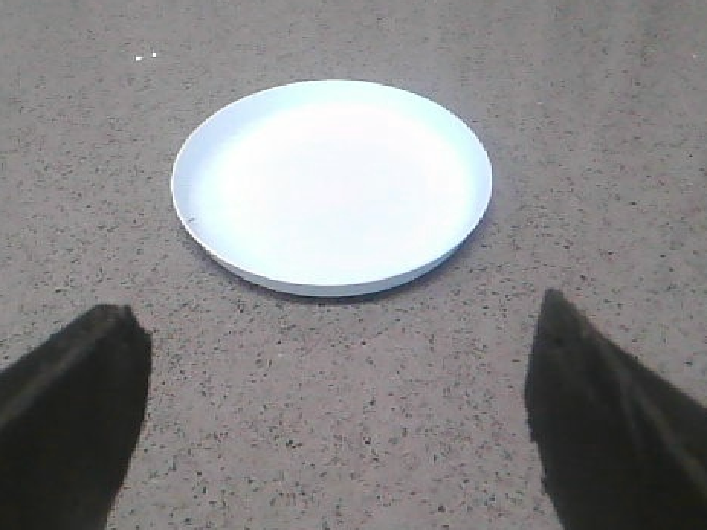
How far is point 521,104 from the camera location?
507 millimetres

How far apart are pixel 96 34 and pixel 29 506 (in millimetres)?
560

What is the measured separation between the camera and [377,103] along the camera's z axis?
1.602ft

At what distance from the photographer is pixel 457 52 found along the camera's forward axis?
55.6 cm

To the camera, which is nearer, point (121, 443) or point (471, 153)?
point (121, 443)

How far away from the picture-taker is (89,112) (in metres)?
0.50

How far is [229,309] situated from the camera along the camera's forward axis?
38.1 centimetres

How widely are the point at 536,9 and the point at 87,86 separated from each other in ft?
1.18

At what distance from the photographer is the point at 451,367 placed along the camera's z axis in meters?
0.36

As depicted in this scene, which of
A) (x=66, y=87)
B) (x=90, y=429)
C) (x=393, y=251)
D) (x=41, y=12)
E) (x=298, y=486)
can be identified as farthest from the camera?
(x=41, y=12)

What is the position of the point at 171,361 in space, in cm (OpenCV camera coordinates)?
(-8.6, 4.5, 35.8)

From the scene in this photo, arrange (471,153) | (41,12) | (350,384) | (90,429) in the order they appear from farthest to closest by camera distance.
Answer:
(41,12)
(471,153)
(350,384)
(90,429)

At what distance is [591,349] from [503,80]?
460 millimetres

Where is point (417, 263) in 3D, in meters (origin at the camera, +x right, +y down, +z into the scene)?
(0.034, -0.001, 0.394)

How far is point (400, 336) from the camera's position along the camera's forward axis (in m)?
0.37

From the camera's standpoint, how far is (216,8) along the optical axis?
1.988 feet

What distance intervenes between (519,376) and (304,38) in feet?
1.10

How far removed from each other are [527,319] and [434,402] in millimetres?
69

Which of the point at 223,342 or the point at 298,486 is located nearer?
the point at 298,486

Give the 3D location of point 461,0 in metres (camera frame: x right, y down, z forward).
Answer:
(0.092, -0.222, 0.615)

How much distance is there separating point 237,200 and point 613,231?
213 mm

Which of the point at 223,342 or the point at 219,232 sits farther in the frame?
the point at 219,232

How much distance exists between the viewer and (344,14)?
0.60 m
